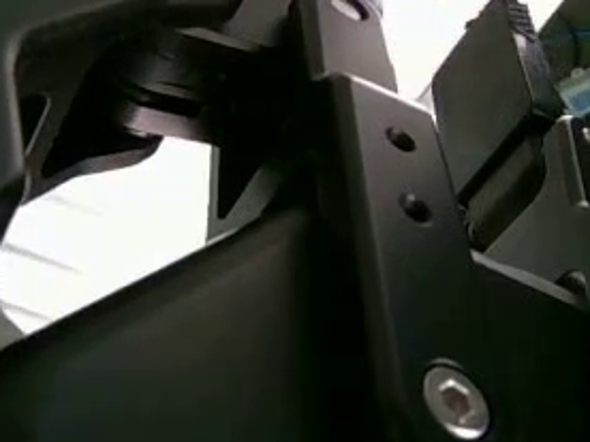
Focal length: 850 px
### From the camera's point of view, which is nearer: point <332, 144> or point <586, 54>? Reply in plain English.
Of point <332, 144> and point <586, 54>, the shallower in depth is point <332, 144>.

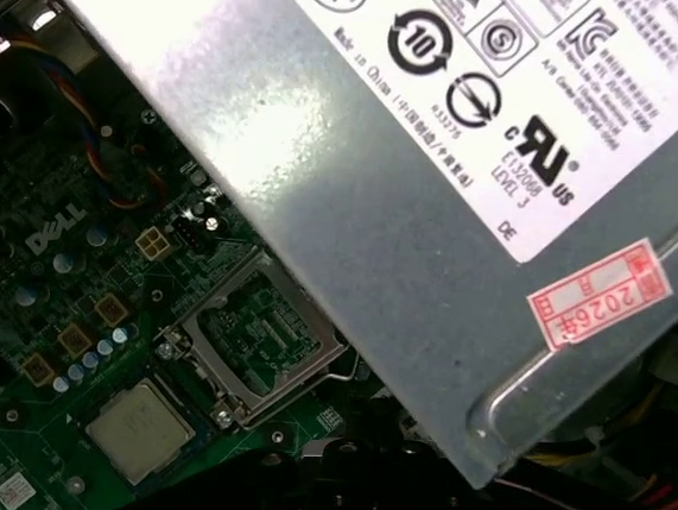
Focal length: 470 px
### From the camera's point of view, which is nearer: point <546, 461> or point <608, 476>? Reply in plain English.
Of point <546, 461> and point <608, 476>, the shallower in depth is point <546, 461>.

